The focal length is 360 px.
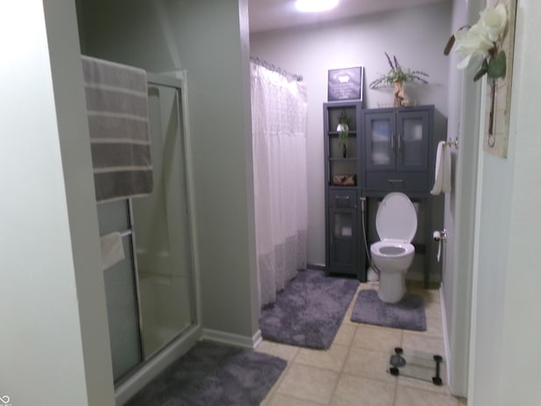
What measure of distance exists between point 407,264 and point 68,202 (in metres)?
2.66

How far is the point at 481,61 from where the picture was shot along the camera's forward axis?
1.02m

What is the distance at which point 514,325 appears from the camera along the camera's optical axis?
78 cm

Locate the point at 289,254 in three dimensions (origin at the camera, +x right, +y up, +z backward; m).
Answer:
(0.19, -0.51, -3.61)

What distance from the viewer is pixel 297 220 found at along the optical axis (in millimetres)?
3762

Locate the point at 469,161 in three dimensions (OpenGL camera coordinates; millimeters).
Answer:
(985, 205, -1816)

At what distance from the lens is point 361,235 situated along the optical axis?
3.60 metres

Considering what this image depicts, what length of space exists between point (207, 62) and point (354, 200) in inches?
76.5

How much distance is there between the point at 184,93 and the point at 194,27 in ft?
1.39

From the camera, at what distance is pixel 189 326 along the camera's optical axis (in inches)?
103

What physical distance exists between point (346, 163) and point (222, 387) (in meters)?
2.44

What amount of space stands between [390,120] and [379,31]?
0.88 m

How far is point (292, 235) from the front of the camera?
3618mm

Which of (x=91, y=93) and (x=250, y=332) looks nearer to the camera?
(x=91, y=93)

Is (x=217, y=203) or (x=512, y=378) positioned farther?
(x=217, y=203)

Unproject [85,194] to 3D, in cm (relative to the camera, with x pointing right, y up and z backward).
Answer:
(-68, 3, -133)

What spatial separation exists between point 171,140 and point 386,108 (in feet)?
6.40

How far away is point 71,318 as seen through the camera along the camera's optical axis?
4.45 feet

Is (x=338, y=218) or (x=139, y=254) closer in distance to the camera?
(x=139, y=254)

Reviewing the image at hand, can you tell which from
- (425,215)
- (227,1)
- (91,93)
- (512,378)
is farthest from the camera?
(425,215)

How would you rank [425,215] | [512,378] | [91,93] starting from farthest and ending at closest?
[425,215]
[91,93]
[512,378]

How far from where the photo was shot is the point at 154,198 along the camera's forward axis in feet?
8.17

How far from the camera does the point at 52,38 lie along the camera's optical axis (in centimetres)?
119
